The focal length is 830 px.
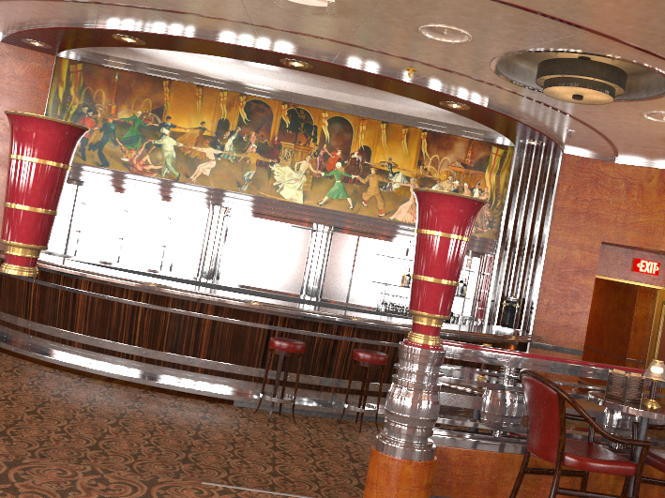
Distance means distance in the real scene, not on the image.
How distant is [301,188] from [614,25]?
19.8 ft

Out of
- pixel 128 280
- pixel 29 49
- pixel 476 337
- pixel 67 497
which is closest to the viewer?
pixel 67 497

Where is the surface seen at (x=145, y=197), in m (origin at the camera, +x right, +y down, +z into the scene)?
(-2.51, -0.70, 11.38)

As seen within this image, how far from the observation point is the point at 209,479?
564 centimetres

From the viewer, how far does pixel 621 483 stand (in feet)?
15.8

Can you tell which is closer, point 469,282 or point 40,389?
point 40,389

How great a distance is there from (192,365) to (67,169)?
4.58 m

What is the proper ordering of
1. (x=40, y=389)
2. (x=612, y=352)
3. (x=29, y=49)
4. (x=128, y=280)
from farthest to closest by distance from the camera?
(x=612, y=352)
(x=29, y=49)
(x=128, y=280)
(x=40, y=389)

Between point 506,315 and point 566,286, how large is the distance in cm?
97

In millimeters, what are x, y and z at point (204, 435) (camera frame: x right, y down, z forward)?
(-1036, 1510, 6829)

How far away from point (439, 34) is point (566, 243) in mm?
5107

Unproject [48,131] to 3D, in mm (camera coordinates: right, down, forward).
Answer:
(-1320, -547, 3949)

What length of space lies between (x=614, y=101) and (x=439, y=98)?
1.96 metres

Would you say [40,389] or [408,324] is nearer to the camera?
[40,389]

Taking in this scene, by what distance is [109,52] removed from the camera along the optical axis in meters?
11.1

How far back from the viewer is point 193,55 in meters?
10.7

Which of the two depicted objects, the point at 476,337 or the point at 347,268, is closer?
the point at 476,337

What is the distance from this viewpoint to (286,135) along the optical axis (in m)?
11.3

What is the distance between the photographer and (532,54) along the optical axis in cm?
774

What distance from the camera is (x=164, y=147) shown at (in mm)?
11201

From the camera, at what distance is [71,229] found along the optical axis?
11329 millimetres

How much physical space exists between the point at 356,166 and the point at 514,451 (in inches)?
283

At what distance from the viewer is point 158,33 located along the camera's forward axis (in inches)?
341
